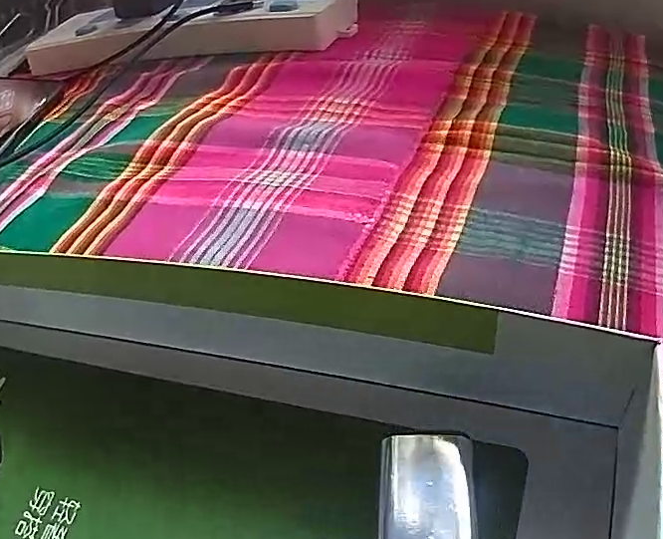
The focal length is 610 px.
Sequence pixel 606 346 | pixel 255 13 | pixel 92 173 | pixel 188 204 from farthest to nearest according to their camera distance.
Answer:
1. pixel 255 13
2. pixel 92 173
3. pixel 188 204
4. pixel 606 346

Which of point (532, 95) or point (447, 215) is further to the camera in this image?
point (532, 95)

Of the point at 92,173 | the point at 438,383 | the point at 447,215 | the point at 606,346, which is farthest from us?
the point at 92,173

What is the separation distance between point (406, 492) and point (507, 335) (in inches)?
1.65

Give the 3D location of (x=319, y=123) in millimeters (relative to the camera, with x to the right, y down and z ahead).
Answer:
(-7, -70, 287)

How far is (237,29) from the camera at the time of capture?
0.37 metres

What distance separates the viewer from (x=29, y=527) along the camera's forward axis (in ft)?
0.47

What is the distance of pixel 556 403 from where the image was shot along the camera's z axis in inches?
5.51

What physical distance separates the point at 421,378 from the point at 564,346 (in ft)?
0.12

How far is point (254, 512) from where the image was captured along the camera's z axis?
13.8 centimetres

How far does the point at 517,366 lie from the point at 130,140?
0.23 meters

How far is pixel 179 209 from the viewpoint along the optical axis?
0.24 metres

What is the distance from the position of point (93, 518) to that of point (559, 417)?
0.12 metres

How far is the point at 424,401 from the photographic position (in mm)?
152

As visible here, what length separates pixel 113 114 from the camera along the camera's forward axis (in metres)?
0.34

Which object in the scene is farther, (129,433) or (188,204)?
(188,204)

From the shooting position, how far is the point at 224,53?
383mm

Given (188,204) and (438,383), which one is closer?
(438,383)

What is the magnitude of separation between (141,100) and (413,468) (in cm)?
29.2

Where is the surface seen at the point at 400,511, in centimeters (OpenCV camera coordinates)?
(1.4, 5.0, 11.9)

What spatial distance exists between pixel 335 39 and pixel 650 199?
0.766 feet

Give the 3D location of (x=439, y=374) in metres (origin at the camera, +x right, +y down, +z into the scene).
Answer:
(0.027, 0.026, 0.147)

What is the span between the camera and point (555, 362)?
0.436ft
